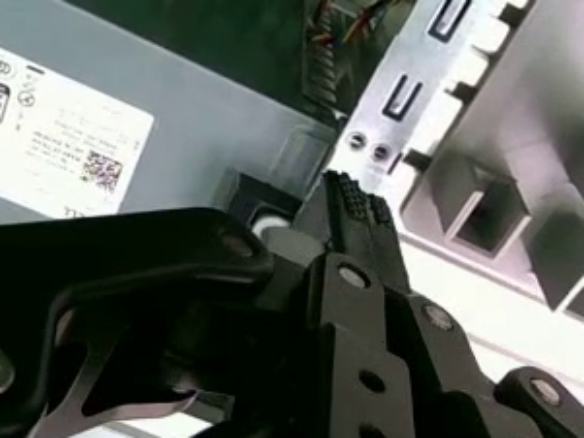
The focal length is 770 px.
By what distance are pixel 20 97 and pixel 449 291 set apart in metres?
0.277

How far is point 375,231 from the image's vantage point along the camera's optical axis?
0.512ft

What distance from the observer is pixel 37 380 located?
0.077 meters

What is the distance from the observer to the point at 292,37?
0.266 meters

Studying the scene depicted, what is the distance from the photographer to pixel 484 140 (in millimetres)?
375

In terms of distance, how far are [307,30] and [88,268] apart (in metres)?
0.198

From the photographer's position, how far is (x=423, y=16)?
7.13 inches

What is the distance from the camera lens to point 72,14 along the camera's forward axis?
19.8 centimetres

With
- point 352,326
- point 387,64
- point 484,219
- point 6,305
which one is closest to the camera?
point 6,305

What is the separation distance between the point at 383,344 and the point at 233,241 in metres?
0.029

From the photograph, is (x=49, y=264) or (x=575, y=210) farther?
(x=575, y=210)

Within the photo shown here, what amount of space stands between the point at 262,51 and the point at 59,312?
16.4cm

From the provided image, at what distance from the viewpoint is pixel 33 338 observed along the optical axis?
0.268 feet

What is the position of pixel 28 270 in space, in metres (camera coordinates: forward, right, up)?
(0.092, -0.032, -0.006)

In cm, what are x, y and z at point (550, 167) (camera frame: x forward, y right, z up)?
(38.1, 12.7, 2.5)

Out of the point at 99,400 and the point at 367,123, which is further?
the point at 367,123

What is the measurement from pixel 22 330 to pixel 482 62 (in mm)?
314

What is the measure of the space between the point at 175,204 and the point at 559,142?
225mm

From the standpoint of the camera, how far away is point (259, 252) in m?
0.124

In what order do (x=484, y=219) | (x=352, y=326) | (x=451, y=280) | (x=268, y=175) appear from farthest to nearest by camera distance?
(x=451, y=280), (x=484, y=219), (x=268, y=175), (x=352, y=326)

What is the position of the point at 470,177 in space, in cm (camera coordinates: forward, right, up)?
(35.6, 8.2, 1.9)

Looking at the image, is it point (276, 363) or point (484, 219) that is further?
point (484, 219)

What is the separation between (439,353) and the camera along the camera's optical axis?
115 mm
